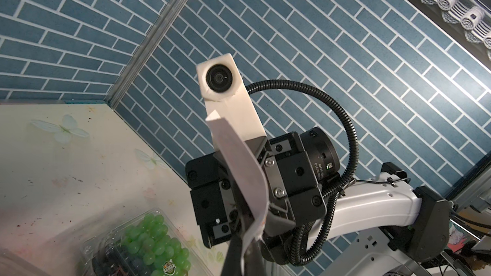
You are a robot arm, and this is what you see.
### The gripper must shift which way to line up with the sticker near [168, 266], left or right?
Looks like left.

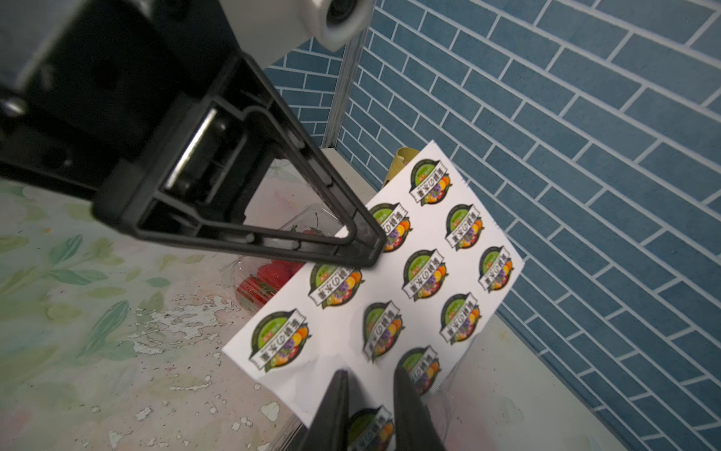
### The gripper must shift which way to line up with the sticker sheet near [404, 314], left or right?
Looks like right.

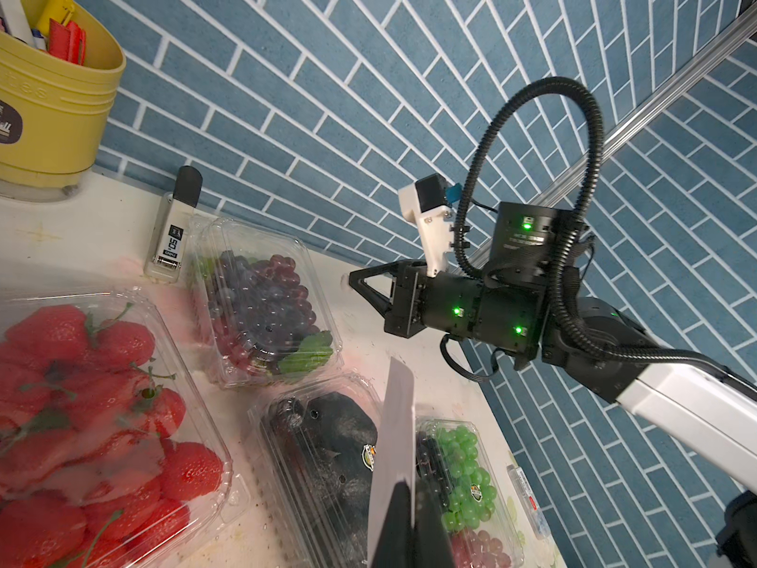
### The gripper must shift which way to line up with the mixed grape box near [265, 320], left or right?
Looks like left.

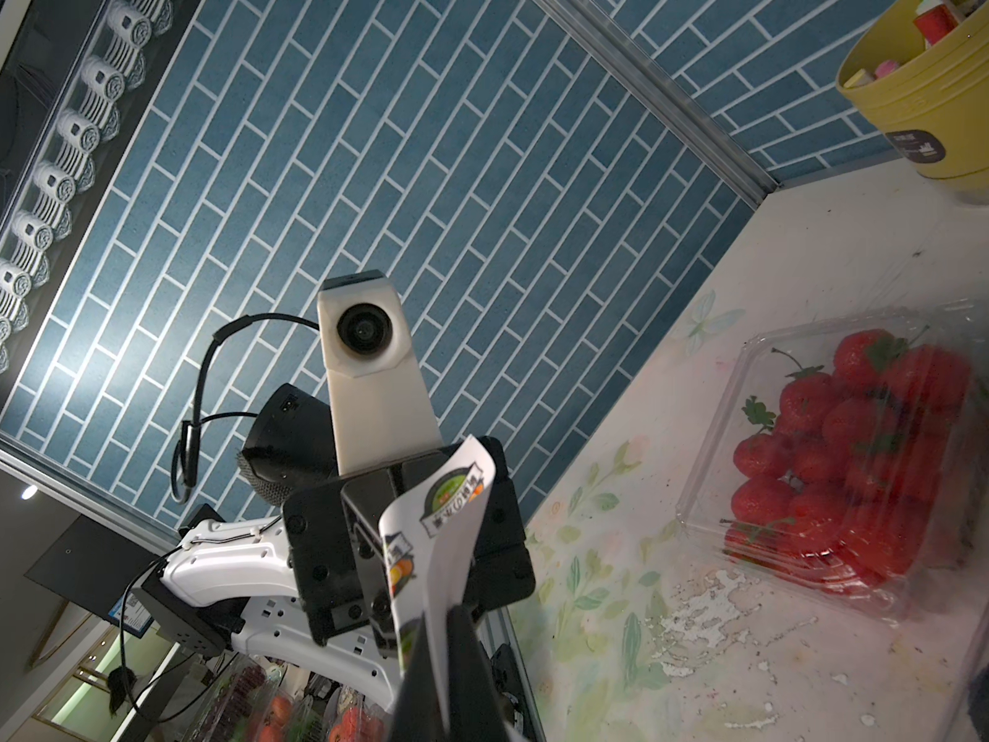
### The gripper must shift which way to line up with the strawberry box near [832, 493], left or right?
Looks like right.

